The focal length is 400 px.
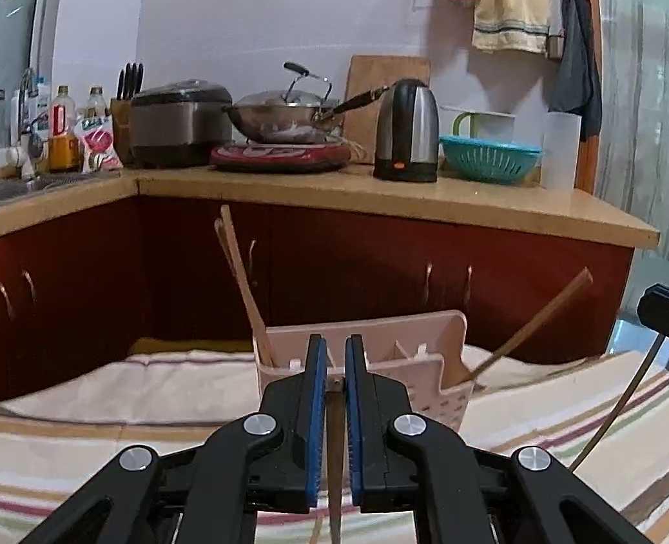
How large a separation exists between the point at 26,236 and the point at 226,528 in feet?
2.46

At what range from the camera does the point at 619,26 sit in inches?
40.31

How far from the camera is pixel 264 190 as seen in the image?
0.75 m

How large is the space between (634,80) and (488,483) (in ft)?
5.63

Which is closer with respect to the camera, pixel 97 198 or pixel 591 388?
pixel 591 388

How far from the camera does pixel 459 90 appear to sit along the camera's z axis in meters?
1.09

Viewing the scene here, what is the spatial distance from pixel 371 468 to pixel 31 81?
1221mm

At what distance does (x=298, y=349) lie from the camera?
322 mm

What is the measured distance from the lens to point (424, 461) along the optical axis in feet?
0.23

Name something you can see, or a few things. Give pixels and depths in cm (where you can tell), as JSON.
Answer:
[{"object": "kettle", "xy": [407, 130], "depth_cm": 78.6}, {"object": "pink perforated utensil basket", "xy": [439, 382]}, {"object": "sliding glass door", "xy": [659, 124]}, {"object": "striped tablecloth", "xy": [78, 453], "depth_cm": 31.4}, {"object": "red-cabinet counter", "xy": [401, 201], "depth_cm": 68.5}]

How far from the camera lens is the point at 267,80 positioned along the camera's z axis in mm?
1244

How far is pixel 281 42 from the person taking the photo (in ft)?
3.89

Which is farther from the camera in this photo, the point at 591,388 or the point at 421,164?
the point at 421,164

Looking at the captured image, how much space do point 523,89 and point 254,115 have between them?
0.81 metres

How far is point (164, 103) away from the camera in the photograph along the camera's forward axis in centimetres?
89.8

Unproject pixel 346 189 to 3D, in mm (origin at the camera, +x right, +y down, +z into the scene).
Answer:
(22, -153, 728)

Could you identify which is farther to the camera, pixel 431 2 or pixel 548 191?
pixel 431 2

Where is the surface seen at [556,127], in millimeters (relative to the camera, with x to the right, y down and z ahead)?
(579, -368, 869)
